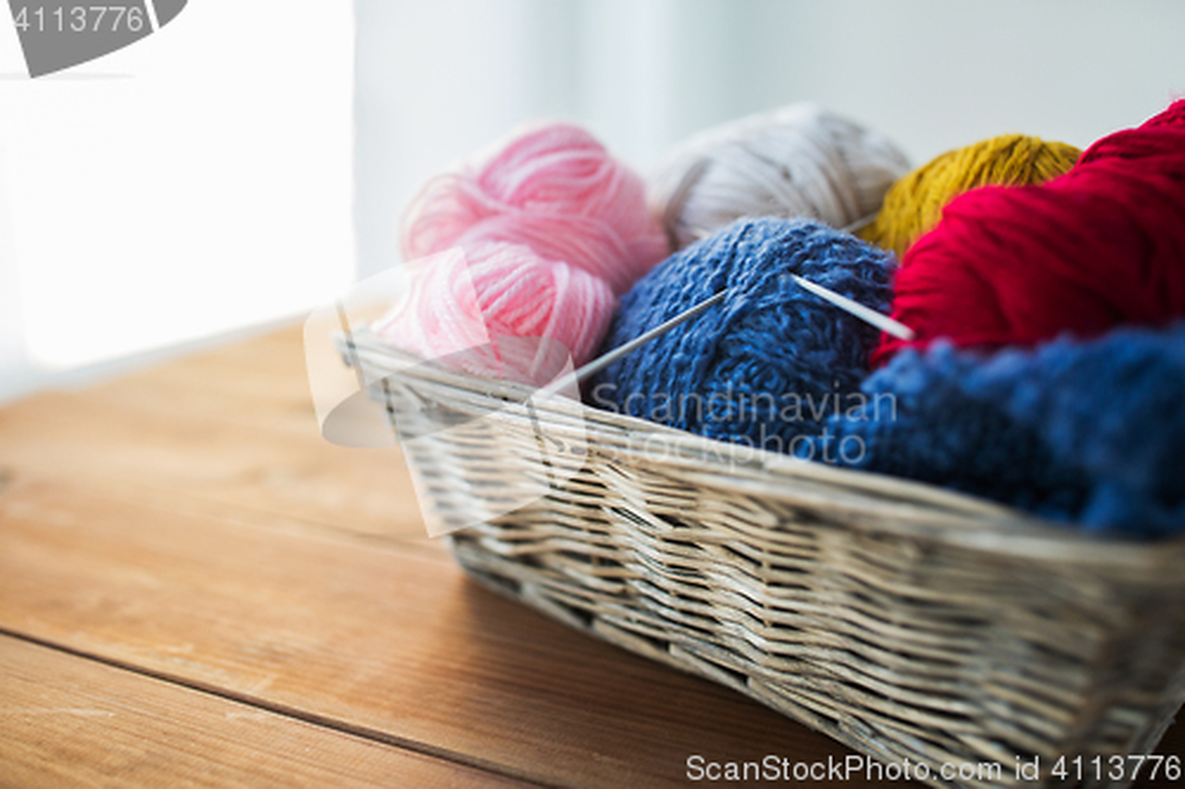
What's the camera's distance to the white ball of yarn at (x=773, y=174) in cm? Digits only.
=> 46.9
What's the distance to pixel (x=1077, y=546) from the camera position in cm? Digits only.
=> 26.4
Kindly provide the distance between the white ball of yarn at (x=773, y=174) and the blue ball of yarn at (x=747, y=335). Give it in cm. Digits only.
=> 13.9
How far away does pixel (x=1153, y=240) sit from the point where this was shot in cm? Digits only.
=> 30.5
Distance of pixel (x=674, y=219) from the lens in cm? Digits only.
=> 49.6
